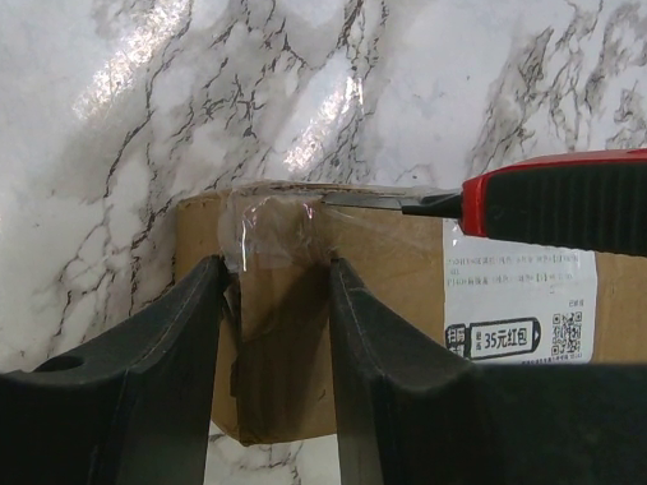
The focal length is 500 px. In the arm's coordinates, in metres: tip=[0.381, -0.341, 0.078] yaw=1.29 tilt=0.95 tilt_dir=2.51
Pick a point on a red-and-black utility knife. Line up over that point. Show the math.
Red-and-black utility knife: pixel (628, 201)
Going straight down, the gripper lands at: (274, 269)
Error right in the picture ≈ 0.028 m
Error up in the picture ≈ 0.019 m
Picture right, in the arm's axes = (cos(yaw), sin(yaw)) = (cos(1.29), sin(1.29)) = (0.277, 0.961)
Picture up, in the arm's axes = (-sin(yaw), cos(yaw)) = (-0.961, 0.277)
Move = error right × picture right + error up × picture up = 0.028 × (0.277, 0.961) + 0.019 × (-0.961, 0.277) = (-0.011, 0.032) m
New position = tip + move = (0.381, -0.341) + (-0.011, 0.032) = (0.370, -0.309) m
Length of the move = √((-0.011)² + 0.032²) = 0.034 m
Lined up to begin with (within 0.02 m)? 0.034 ≥ 0.02, so no
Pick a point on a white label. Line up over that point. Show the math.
White label: pixel (520, 301)
Going straight down, the gripper lands at: (274, 269)
Error right in the picture ≈ 0.091 m
Error up in the picture ≈ -0.015 m
Picture right, in the arm's axes = (cos(yaw), sin(yaw)) = (cos(1.29), sin(1.29)) = (0.277, 0.961)
Picture up, in the arm's axes = (-sin(yaw), cos(yaw)) = (-0.961, 0.277)
Move = error right × picture right + error up × picture up = 0.091 × (0.277, 0.961) + (-0.015) × (-0.961, 0.277) = (0.040, 0.083) m
New position = tip + move = (0.381, -0.341) + (0.040, 0.083) = (0.421, -0.258) m
Length of the move = √(0.040² + 0.083²) = 0.092 m
Lined up to begin with (within 0.02 m)? 0.092 ≥ 0.02, so no
